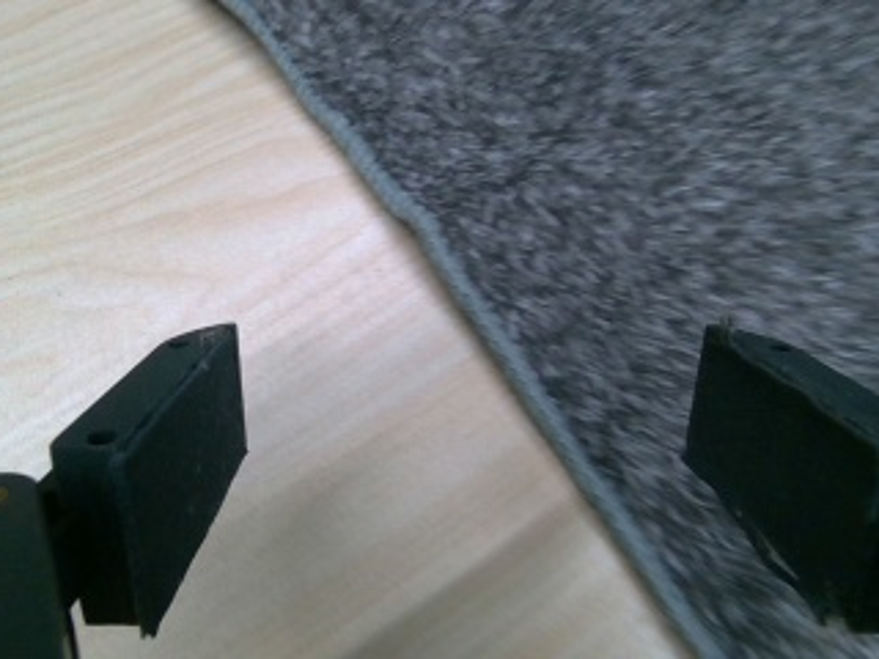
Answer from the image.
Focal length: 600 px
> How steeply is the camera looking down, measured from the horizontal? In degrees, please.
64
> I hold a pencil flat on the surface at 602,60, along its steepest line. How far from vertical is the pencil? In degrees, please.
90
